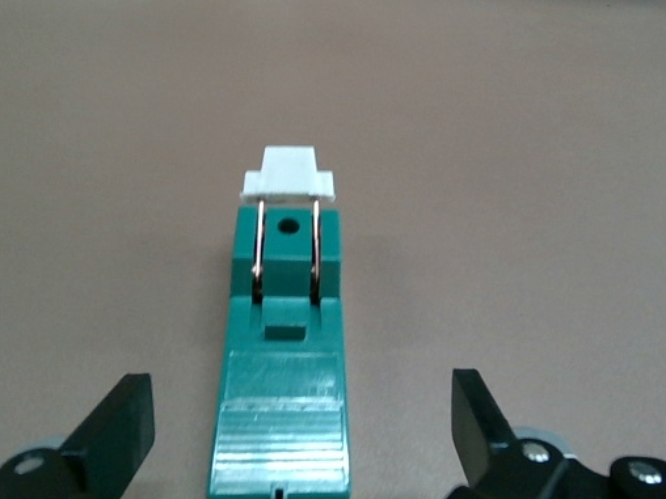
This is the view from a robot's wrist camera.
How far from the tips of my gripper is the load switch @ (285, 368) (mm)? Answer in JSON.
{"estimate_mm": 10}
